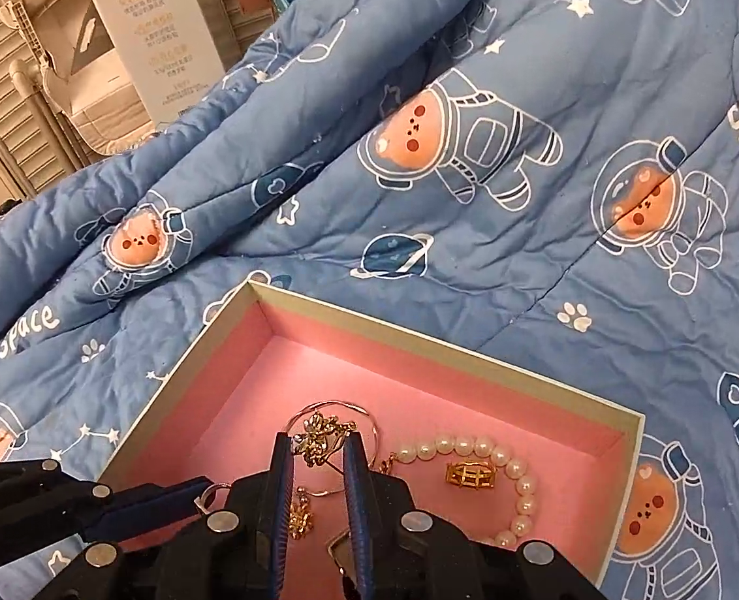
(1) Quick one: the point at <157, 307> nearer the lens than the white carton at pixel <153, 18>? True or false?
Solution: true
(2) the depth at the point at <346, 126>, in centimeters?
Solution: approximately 25.2 centimeters
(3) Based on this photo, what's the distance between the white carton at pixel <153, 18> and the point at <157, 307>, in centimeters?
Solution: approximately 36.6 centimeters
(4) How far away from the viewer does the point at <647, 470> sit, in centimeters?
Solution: approximately 15.3 centimeters
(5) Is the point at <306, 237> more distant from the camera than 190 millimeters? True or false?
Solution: true
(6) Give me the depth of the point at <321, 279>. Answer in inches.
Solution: approximately 10.2 inches
